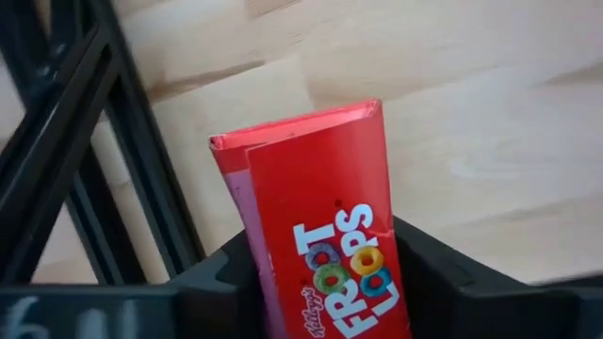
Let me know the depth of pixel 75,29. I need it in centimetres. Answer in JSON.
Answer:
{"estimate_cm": 15.9}
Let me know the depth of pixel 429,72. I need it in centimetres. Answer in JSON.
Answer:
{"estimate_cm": 18.1}
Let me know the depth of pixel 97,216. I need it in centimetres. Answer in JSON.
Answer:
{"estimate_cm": 20.2}
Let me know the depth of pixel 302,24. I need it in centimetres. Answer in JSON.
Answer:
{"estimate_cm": 18.3}
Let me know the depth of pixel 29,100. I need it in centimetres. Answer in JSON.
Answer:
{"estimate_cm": 14.1}
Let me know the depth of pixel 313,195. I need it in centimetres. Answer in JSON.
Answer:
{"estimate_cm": 6.6}
